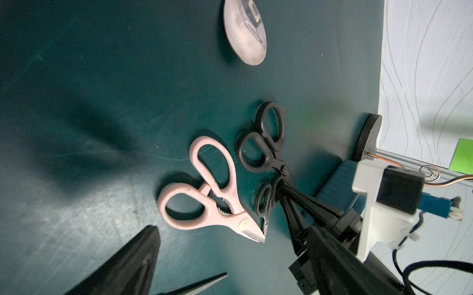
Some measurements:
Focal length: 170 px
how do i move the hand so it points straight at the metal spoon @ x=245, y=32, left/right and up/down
Right by 0.8 cm / up by 10.1 cm

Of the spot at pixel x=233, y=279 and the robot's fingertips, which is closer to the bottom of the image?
The spot at pixel x=233, y=279

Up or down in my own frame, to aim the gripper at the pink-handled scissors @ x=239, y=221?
Down

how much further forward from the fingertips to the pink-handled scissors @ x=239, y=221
Around 7.2 cm

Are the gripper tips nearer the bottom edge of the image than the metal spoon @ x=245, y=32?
Yes

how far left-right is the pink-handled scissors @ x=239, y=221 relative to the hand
Right by 0.6 cm

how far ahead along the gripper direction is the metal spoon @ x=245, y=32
Around 7.7 cm

